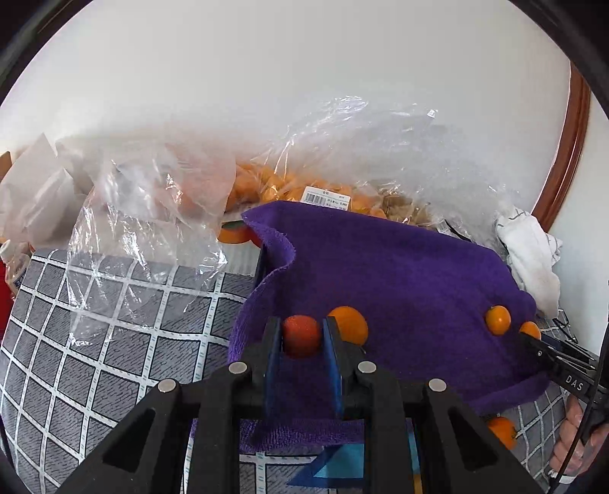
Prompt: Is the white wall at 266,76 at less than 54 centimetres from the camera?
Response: Yes.

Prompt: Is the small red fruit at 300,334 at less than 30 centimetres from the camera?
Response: Yes.

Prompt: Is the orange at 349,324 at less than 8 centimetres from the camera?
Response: No.

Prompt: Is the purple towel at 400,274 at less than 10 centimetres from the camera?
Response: No.

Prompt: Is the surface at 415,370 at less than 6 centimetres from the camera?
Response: No.

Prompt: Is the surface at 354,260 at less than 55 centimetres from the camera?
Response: Yes.

